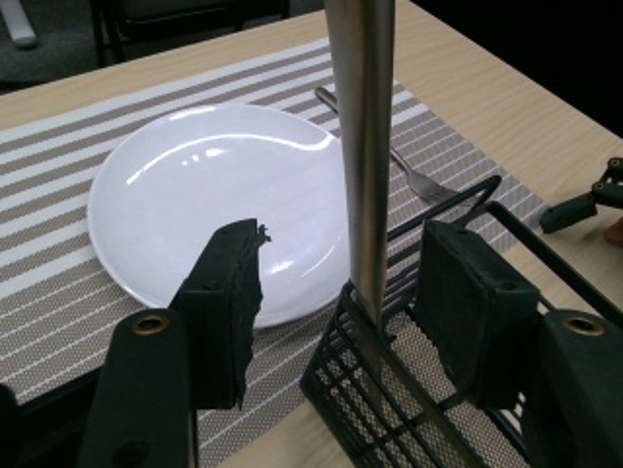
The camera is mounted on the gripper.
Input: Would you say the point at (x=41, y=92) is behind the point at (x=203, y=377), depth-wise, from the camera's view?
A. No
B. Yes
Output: B.
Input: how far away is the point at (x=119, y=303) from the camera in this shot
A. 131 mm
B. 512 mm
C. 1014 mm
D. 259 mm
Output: D.
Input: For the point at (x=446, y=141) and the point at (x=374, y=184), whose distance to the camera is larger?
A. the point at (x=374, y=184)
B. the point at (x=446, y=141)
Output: B.
